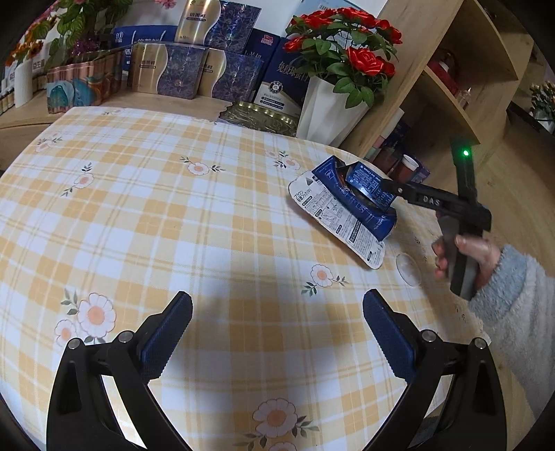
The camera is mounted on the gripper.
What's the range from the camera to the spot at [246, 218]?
0.255 m
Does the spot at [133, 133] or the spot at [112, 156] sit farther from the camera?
the spot at [133, 133]
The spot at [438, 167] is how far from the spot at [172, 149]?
0.889 m
